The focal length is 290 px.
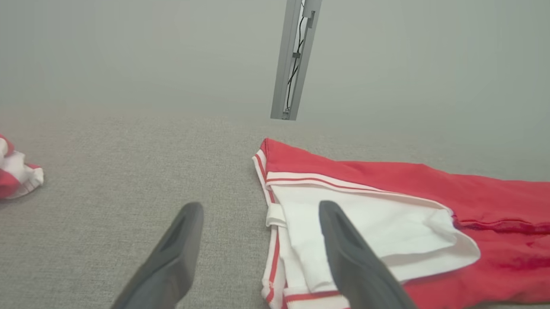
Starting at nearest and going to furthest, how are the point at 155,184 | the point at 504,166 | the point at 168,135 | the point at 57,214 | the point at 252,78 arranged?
1. the point at 57,214
2. the point at 155,184
3. the point at 168,135
4. the point at 504,166
5. the point at 252,78

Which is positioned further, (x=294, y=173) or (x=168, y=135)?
(x=168, y=135)

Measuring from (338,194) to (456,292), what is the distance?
11.1cm

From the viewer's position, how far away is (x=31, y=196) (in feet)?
0.73

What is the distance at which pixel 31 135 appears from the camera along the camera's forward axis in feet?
1.03

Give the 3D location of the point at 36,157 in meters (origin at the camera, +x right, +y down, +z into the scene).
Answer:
(-0.236, 0.002, 0.276)

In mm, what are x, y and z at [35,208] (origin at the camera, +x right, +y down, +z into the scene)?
(-187, 41, 213)

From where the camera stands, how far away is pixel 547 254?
21.7 centimetres

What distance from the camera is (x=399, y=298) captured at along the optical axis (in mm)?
63

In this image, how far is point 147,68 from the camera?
2.300 ft

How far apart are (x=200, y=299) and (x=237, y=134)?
24.0 cm

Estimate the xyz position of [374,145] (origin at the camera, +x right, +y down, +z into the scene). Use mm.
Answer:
(137, -11, 403)

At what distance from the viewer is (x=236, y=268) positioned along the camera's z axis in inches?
7.52

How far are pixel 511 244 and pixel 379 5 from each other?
0.61 m

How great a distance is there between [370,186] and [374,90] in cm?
56.3

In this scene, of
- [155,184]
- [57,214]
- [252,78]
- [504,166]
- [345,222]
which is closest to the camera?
[345,222]

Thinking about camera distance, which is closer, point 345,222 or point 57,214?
point 345,222

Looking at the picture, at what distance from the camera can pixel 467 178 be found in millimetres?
316

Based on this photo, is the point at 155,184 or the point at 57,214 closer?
the point at 57,214

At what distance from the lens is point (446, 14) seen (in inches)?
27.24

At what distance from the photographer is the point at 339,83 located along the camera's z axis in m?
0.76

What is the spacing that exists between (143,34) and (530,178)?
756 millimetres

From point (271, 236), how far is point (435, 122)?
0.76 metres
